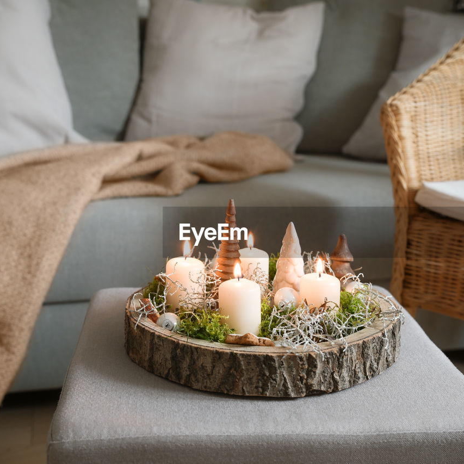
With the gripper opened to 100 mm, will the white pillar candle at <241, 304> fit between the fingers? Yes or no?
yes

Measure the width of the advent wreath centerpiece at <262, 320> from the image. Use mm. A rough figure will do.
296

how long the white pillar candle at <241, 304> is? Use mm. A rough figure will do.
75

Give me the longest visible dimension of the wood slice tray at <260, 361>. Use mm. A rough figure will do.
270

